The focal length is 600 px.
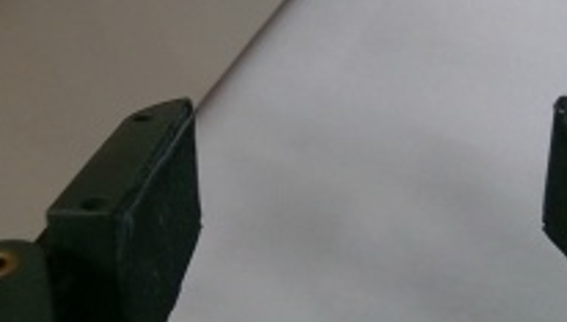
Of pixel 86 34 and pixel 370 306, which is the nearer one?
pixel 86 34

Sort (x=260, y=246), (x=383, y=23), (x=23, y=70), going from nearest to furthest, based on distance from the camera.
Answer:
(x=23, y=70), (x=260, y=246), (x=383, y=23)

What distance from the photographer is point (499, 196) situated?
6.49 inches

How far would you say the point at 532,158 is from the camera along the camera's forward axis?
169 millimetres

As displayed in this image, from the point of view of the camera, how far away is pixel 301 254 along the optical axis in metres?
0.16

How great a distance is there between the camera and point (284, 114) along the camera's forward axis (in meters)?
0.19

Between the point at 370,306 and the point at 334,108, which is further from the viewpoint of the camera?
the point at 334,108

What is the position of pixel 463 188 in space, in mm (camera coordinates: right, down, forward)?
(51, 8, 167)

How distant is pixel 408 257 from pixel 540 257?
0.113 ft

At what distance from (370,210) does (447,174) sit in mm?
25

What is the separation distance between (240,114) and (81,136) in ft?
0.19

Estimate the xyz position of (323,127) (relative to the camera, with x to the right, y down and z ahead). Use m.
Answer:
(0.012, -0.010, 0.182)

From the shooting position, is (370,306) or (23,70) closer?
(23,70)

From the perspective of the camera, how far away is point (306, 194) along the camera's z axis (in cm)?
17.3

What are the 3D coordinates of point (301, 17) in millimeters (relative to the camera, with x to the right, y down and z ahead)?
(6, -50, 205)

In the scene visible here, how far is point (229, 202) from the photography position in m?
0.17

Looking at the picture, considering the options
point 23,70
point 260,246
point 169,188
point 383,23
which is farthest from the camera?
point 383,23

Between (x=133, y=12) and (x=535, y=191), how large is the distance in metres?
0.12

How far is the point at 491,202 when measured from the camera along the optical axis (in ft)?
0.54

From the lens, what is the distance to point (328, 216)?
169mm

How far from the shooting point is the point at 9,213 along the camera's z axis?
0.13 m

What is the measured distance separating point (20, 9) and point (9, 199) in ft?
0.14
